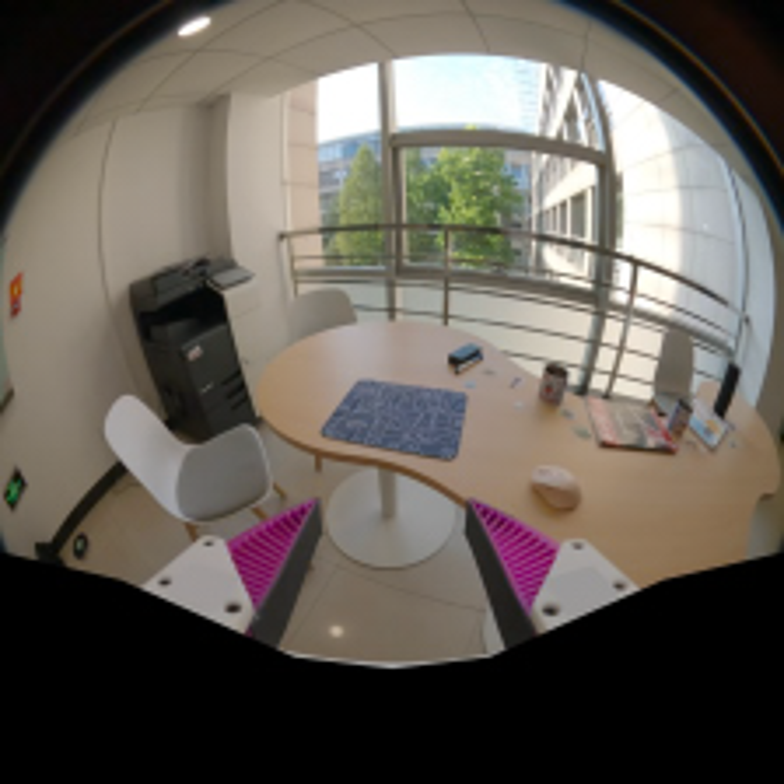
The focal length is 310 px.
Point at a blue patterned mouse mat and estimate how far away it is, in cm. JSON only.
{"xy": [393, 418], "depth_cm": 71.2}
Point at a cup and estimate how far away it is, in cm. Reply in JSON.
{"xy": [551, 383], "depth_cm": 71.1}
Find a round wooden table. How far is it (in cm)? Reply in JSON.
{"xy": [306, 393], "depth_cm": 81.7}
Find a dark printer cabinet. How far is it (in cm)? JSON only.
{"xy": [187, 344], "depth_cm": 126.1}
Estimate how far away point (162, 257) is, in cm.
147.9
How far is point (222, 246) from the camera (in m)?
1.808
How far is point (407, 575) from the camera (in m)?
1.085
